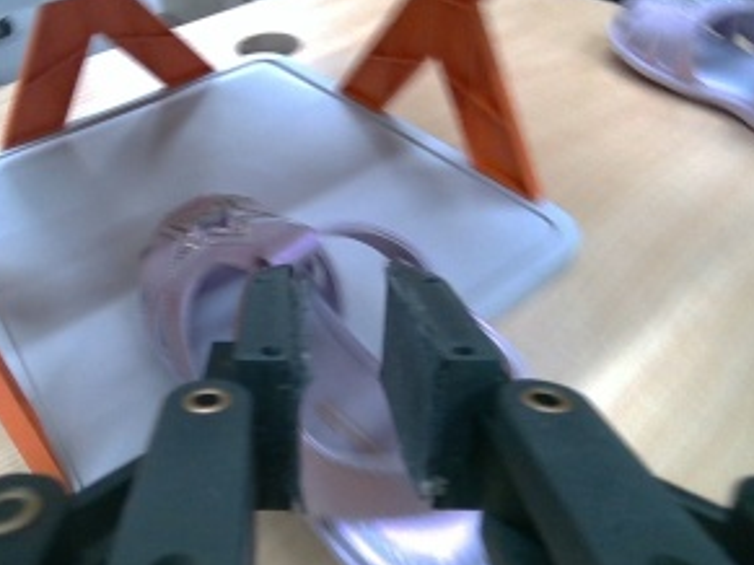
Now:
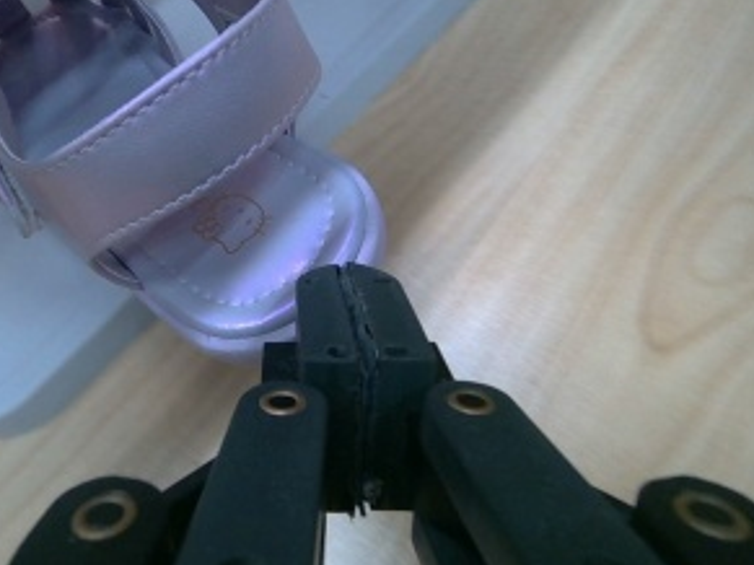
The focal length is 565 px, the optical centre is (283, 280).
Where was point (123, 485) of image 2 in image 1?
on the gripper
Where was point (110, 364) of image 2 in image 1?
hidden
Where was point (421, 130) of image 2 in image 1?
hidden
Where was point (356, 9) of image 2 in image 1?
[453, 274]
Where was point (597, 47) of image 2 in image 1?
[632, 363]
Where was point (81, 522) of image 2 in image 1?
on the gripper
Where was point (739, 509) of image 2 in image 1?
on the gripper
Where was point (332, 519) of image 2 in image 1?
out of view
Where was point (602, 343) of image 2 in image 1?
out of view
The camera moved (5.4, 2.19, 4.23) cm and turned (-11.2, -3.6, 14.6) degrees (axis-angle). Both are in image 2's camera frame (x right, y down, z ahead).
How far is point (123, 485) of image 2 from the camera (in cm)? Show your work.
Match in image 1: it moves with the camera, so can't triangulate
Depth ≈ 5.7 cm
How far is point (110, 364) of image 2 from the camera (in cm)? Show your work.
Match in image 1: hidden, so can't triangulate
Depth ≈ 15.0 cm
